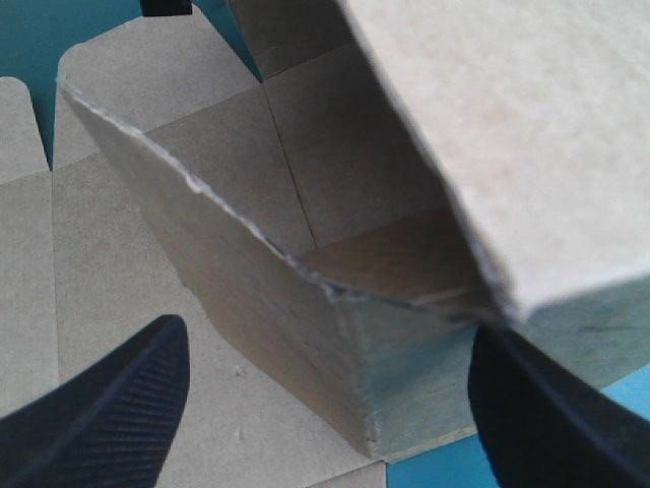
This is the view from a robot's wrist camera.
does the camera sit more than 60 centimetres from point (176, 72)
no
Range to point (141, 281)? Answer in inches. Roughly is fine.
13 inches
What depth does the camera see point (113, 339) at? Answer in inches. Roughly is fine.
13 inches
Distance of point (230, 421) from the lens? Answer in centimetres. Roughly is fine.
28 centimetres
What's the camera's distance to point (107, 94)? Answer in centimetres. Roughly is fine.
41 centimetres
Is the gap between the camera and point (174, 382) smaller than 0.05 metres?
no
